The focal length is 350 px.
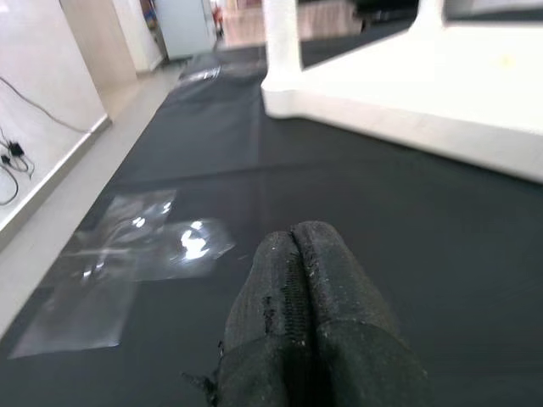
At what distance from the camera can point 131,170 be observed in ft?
1.040

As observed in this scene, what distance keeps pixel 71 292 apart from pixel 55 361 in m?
0.045

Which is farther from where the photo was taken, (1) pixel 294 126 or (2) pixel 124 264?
(1) pixel 294 126

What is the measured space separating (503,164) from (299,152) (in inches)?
5.98

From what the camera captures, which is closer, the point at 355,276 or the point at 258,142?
the point at 355,276

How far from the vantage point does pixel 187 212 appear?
25.4 centimetres

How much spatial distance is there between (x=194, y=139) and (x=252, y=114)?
0.072m

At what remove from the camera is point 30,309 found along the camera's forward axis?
19.9 centimetres

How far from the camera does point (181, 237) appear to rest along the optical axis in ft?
0.764

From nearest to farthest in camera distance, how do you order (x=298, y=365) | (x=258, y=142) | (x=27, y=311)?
1. (x=298, y=365)
2. (x=27, y=311)
3. (x=258, y=142)

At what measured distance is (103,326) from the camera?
0.596 feet

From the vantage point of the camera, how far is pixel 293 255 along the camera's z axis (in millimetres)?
78

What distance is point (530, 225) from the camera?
0.194m

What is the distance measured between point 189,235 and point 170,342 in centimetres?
8.0

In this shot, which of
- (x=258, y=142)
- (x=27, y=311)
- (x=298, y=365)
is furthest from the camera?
(x=258, y=142)

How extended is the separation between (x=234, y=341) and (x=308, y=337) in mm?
13

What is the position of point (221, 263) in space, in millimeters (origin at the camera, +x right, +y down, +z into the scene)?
(-32, 37, 209)

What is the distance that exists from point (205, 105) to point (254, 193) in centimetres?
20.7

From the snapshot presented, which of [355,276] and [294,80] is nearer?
[355,276]

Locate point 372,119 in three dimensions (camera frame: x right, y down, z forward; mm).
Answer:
(86, -72, 299)

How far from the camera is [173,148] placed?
0.340 m

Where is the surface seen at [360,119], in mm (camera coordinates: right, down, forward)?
(78, -74, 310)

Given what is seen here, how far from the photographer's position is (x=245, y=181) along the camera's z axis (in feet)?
0.900
